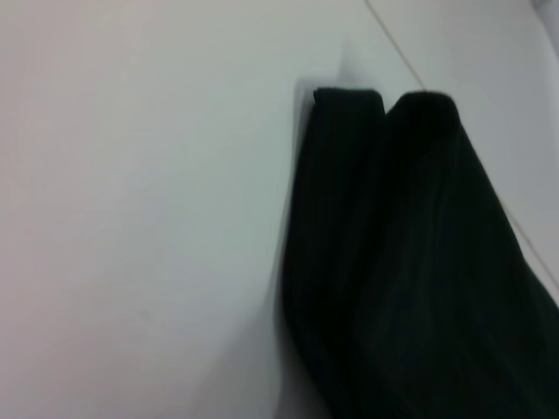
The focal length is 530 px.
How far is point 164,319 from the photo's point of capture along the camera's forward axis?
0.16 meters

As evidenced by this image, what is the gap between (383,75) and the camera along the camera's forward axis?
32.4 centimetres

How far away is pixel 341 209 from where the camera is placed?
0.807 feet

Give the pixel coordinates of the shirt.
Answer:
(410, 263)

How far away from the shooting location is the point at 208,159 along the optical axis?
0.612 ft

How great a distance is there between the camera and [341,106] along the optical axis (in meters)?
0.27

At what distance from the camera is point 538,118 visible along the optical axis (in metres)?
0.63

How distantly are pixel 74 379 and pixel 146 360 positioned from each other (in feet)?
0.07

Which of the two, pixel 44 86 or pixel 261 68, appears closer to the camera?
pixel 44 86

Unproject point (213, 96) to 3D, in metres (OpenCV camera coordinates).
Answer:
(-0.022, -0.043, 0.197)

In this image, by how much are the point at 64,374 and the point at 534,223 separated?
46.5 cm

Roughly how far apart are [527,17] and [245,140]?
712 mm

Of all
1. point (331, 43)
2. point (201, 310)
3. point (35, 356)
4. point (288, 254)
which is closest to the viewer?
point (35, 356)

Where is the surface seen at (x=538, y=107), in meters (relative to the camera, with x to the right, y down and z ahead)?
(0.320, -0.127, 0.650)

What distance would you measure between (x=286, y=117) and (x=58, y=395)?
0.14m

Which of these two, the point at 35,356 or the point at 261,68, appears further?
the point at 261,68

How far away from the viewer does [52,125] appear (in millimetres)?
144

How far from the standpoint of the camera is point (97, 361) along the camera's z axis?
0.14m
